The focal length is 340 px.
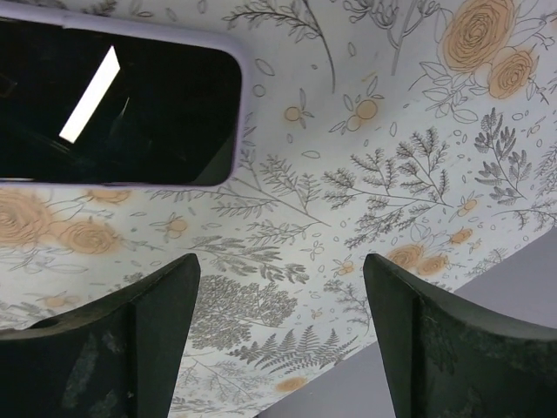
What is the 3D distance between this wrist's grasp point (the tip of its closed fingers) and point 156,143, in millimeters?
77

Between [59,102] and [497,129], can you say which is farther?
[497,129]

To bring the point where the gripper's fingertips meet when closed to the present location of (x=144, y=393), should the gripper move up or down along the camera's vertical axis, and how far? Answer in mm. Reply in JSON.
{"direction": "down", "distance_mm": 30}

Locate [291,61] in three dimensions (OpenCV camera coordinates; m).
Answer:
(0.005, -0.071, 0.160)

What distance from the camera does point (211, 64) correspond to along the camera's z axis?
14.2 cm

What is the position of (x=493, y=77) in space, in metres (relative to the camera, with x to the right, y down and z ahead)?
(0.121, -0.077, 0.193)

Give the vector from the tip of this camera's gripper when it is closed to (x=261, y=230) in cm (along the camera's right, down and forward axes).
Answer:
(-1.2, -0.7, 8.2)

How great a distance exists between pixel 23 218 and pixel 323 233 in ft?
0.60

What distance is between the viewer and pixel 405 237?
0.28 m

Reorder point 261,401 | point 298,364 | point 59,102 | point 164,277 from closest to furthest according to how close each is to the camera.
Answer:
point 164,277 → point 59,102 → point 298,364 → point 261,401

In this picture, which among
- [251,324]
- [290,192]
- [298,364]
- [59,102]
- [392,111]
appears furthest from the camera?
[298,364]

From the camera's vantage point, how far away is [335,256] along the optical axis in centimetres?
27.0

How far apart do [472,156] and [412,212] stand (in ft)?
0.18

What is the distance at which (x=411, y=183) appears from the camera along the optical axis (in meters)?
0.23

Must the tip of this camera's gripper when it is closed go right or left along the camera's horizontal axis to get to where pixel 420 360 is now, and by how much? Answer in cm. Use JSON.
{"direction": "right", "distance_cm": 3.7}

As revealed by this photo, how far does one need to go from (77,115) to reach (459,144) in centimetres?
21.7

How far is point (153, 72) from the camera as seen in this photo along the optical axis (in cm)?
13.9

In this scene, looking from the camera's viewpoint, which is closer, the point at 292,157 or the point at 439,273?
the point at 292,157

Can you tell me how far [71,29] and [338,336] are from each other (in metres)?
0.35

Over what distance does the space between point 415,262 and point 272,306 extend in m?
0.13

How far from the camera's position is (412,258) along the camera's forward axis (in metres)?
0.30

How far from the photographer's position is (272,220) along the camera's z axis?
227mm

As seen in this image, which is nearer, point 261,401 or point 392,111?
point 392,111

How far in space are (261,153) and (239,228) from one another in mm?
58

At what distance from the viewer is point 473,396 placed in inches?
2.56

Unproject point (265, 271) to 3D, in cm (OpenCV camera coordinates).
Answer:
(-1.2, 4.5, 26.2)

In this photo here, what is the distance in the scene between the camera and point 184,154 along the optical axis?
165mm
